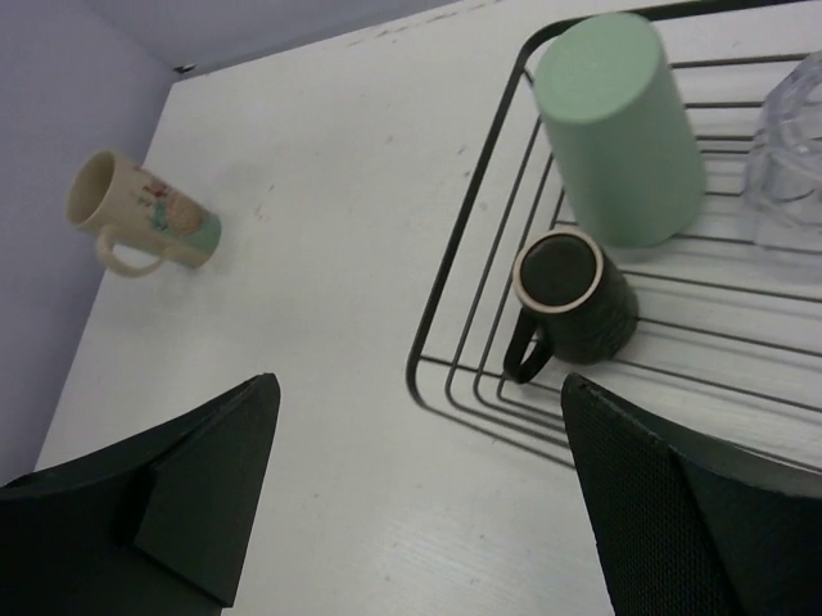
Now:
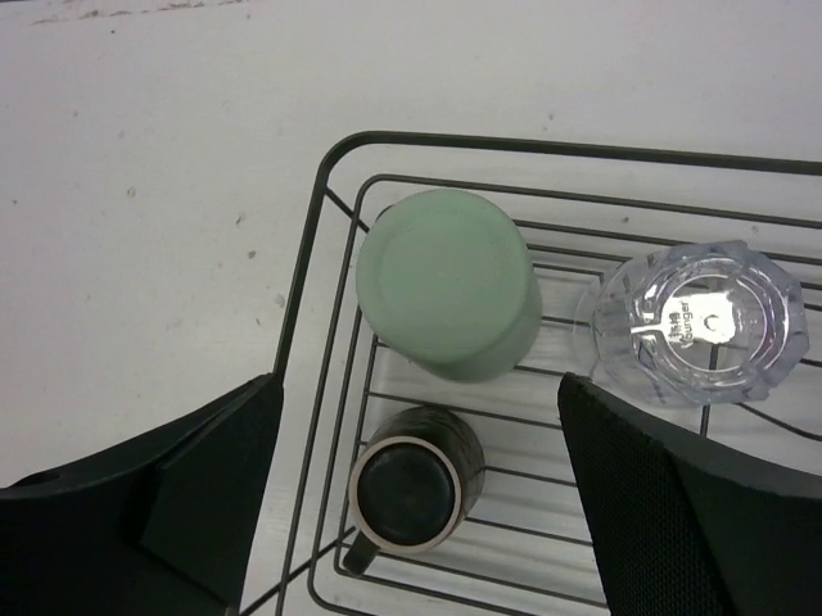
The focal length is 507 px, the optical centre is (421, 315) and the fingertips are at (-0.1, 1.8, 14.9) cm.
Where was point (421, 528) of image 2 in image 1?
[570, 294]
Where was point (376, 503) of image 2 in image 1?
[535, 279]
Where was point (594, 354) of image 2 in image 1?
[754, 217]
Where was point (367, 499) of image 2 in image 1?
[528, 277]
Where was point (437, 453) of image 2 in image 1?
[586, 240]
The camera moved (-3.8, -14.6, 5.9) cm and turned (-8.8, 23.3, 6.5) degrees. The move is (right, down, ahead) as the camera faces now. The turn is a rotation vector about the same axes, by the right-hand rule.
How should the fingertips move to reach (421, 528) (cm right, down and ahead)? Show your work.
Same point in image 1: (570, 294)
Lens distortion: small
Corrected for the turn = (570, 294) rotated by (8.8, -23.3, -6.5) degrees = (353, 211)
Shift in y = 211 - 528 = -317 px
Pixels from centre = 211 - 315 = -104 px
Depth = (focal length * move down - pixels from centre * move ahead) / shift = (507 * (-14.6) - (-104) * 5.9) / (-317) = (-7402.2 - (-613.6)) / (-317) = -6788.6 / (-317) = 21.4 cm
Right of the camera = (x - centre x) * depth / focal length = (421 - 421) * 21.4 / 507 = 0.0 cm
Down from the camera = (y - centre y) * depth / focal length = (528 - 315) * 21.4 / 507 = 9.0 cm
Offset = (right, down, depth) - fingertips = (0.0, 9.0, 21.4) - (-0.1, 1.8, 14.9) = (0.1, 7.2, 6.5) cm
If I closed now, would that point be between the fingertips? no
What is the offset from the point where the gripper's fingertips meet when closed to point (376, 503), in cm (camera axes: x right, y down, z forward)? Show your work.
Same point in image 1: (535, 279)
Lens distortion: small
Corrected for the turn = (535, 279) rotated by (8.8, -23.3, -6.5) degrees = (317, 198)
Shift in y = 198 - 503 = -305 px
Pixels from centre = 198 - 315 = -117 px
Depth = (focal length * move down - pixels from centre * move ahead) / shift = (507 * (-14.6) - (-117) * 5.9) / (-305) = (-7402.2 - (-690.3)) / (-305) = -6711.9 / (-305) = 22.0 cm
Right of the camera = (x - centre x) * depth / focal length = (376 - 421) * 22.0 / 507 = -2.0 cm
Down from the camera = (y - centre y) * depth / focal length = (503 - 315) * 22.0 / 507 = 8.2 cm
Offset = (right, down, depth) - fingertips = (-2.0, 8.2, 22.0) - (-0.1, 1.8, 14.9) = (-1.9, 6.4, 7.1) cm
If I closed now, would that point be between the fingertips? no
